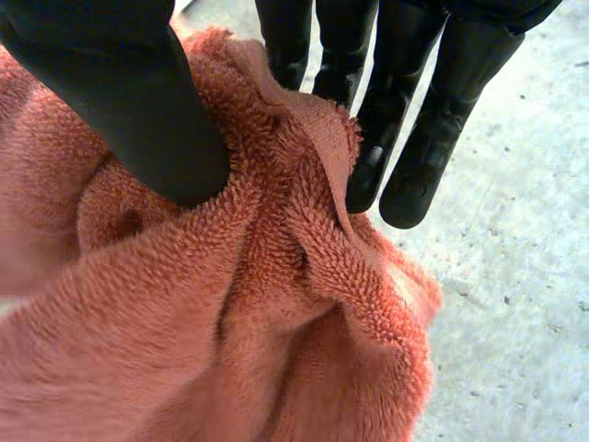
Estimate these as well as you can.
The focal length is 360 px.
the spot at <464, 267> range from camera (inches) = 23
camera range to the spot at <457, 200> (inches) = 25
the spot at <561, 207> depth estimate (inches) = 23
